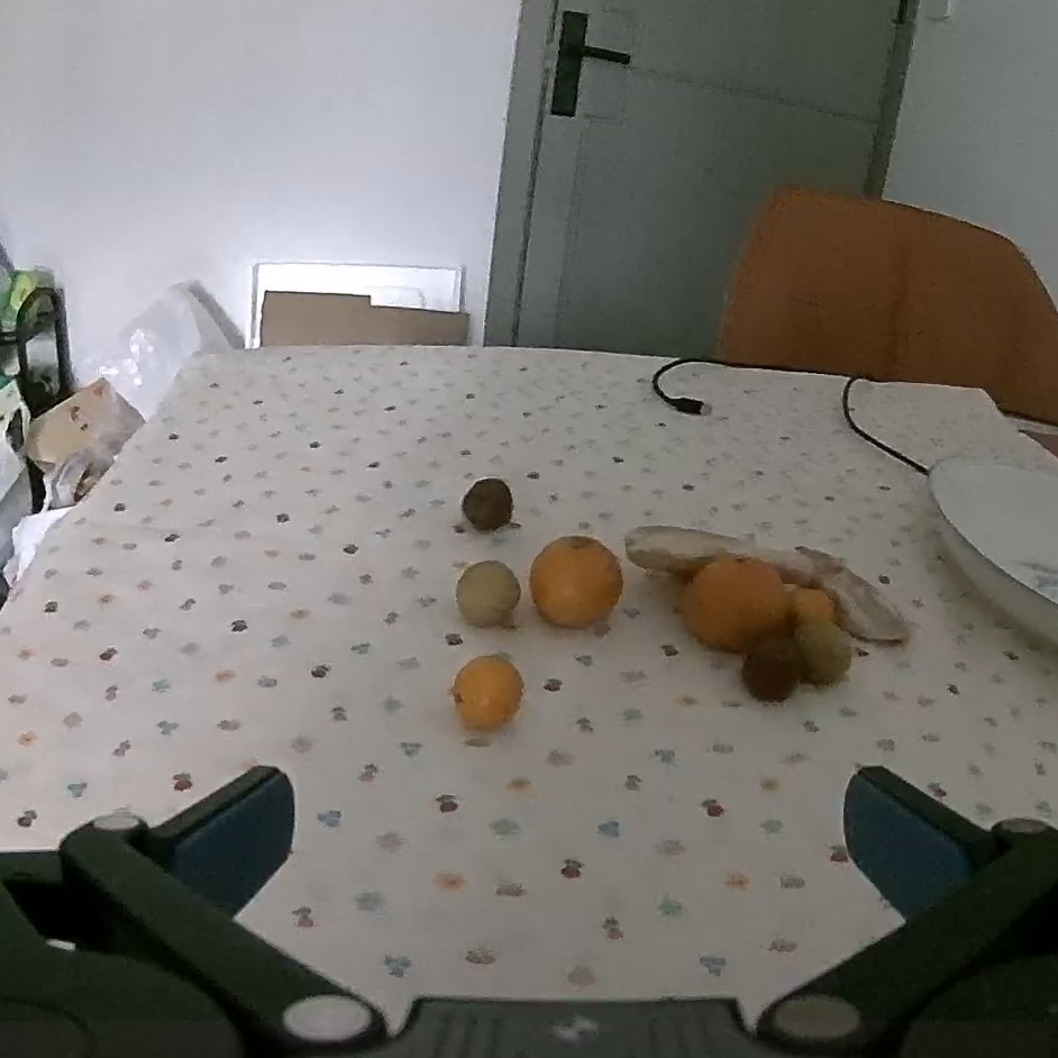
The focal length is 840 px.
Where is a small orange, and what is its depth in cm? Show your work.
Pixel: (489, 692)
Opposite edges: (453, 705), (523, 682)
Span in pixels = √((523 − 453)² + (705 − 682)²) = 74 px
Physical span ≈ 2.5 cm
Distance from the camera = focal length × physical span / span in pixels = 840 × 2.5 / 74 = 28.4 cm
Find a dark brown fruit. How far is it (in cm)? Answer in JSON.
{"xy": [489, 503], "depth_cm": 39.6}
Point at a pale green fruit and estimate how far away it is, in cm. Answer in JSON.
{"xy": [489, 593], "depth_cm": 33.3}
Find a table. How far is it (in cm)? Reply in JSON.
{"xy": [315, 456], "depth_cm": 44.9}
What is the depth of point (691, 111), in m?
1.568
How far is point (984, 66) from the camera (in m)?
1.284
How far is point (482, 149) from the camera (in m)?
1.572
